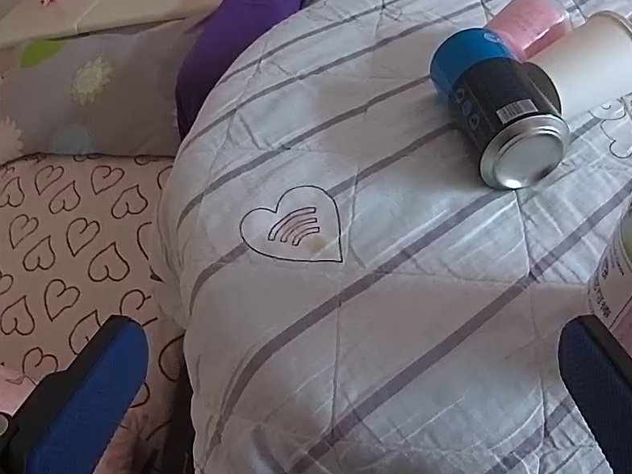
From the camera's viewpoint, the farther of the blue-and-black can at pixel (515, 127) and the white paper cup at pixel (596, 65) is the white paper cup.
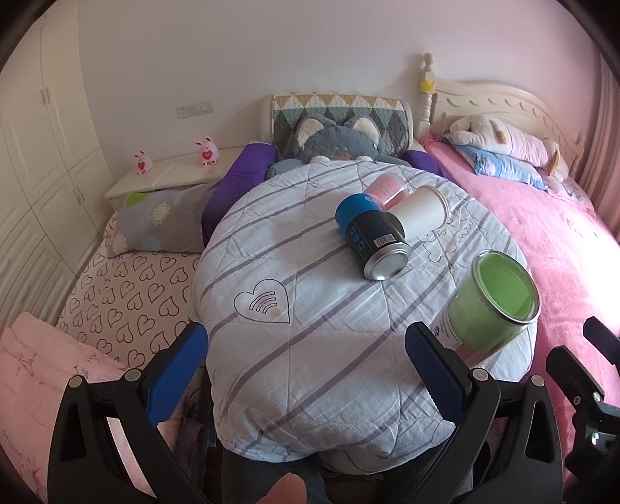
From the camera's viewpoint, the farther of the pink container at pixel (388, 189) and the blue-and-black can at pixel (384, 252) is the pink container.
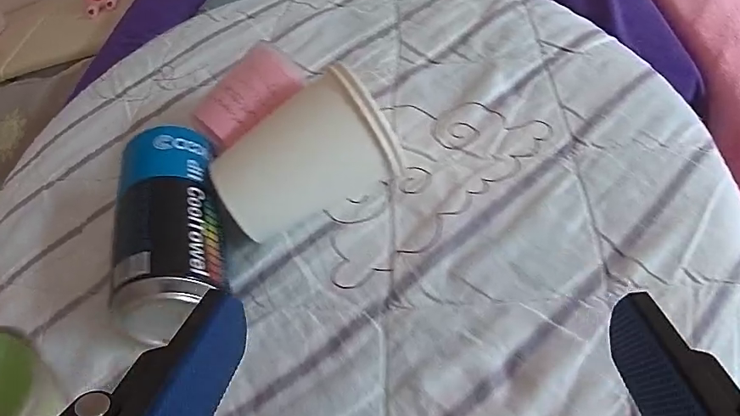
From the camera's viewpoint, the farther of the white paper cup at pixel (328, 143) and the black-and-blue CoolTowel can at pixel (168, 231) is the white paper cup.
